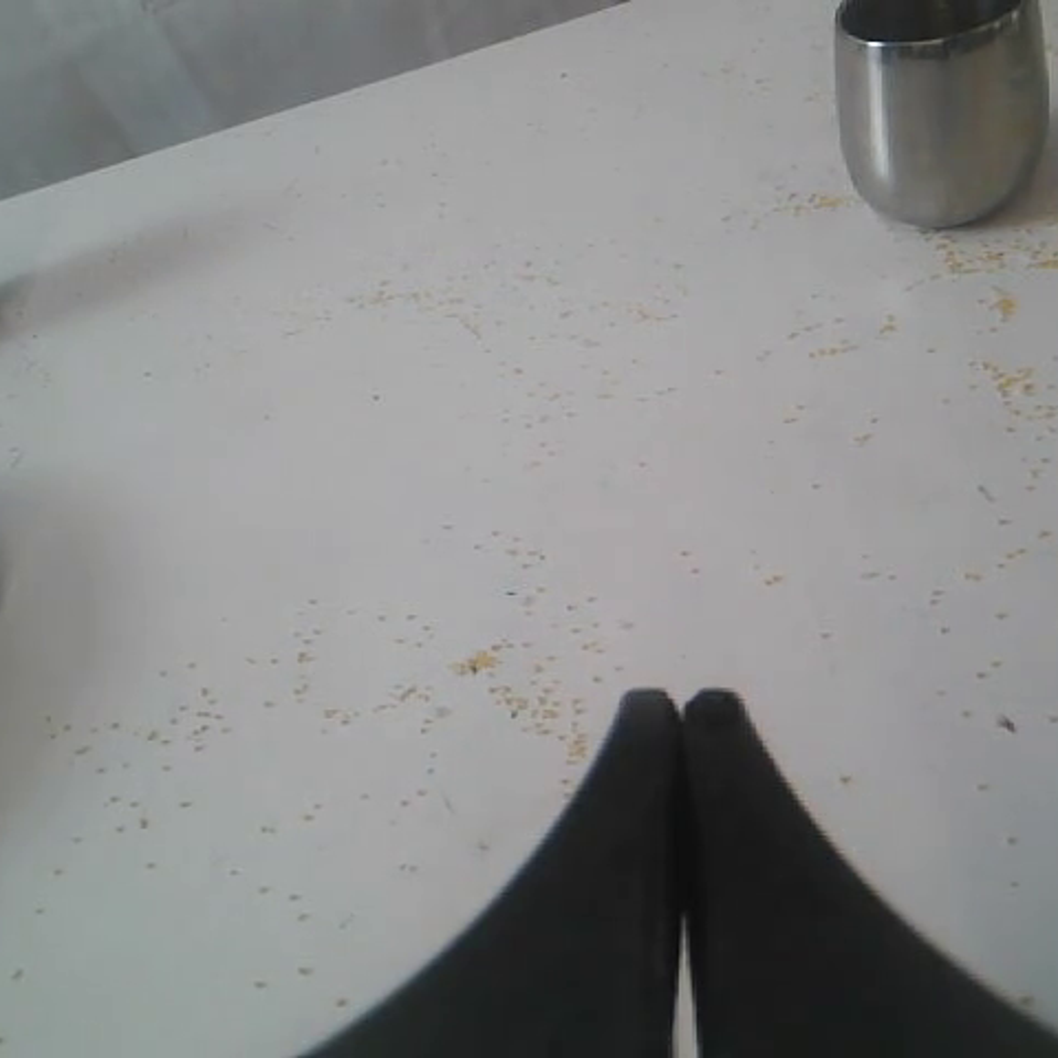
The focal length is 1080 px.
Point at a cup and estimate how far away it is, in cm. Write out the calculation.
Position in the image: (940, 78)
Edge pixels: (838, 114), (1048, 114)
Span in the image = 1048 - 838 = 210 px
Actual span: about 7.2 cm
Depth = focal length * actual span / span in the image = 1080 * 7.2 / 210 = 37.0 cm
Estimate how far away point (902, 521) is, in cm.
30.8
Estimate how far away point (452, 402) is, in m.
0.41
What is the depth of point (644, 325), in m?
0.41
